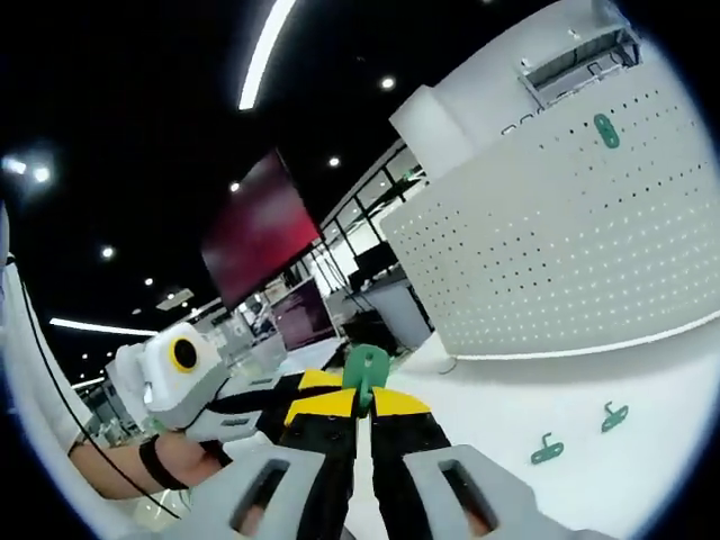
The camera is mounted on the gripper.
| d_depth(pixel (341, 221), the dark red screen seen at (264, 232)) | 4774 millimetres |
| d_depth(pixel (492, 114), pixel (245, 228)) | 1122 millimetres |
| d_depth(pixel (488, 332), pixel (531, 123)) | 218 millimetres |
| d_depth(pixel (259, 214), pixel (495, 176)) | 413 millimetres |
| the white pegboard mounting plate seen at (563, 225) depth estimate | 234 millimetres |
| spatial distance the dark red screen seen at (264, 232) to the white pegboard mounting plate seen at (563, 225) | 755 millimetres |
